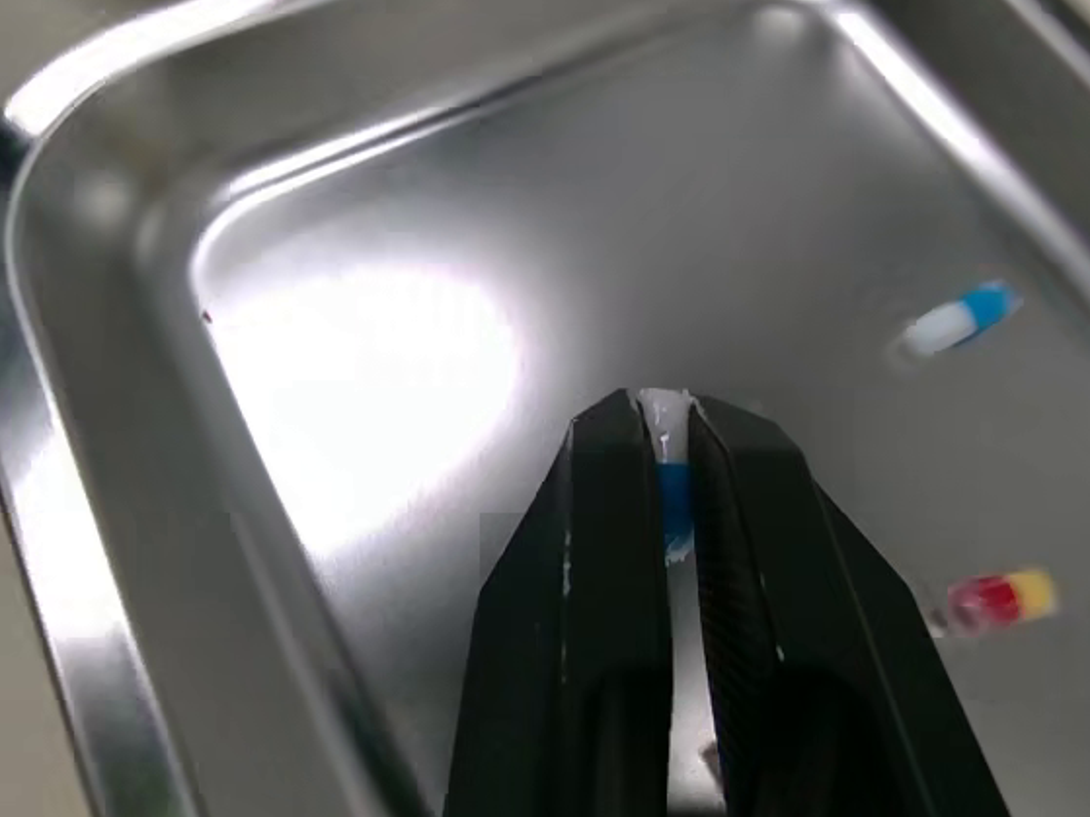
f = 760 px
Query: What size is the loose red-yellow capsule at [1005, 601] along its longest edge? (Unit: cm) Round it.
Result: Looks like 2 cm.
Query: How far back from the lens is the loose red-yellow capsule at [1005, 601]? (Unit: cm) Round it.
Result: 13 cm or so.
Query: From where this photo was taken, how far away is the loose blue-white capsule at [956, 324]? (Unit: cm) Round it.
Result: Roughly 15 cm.
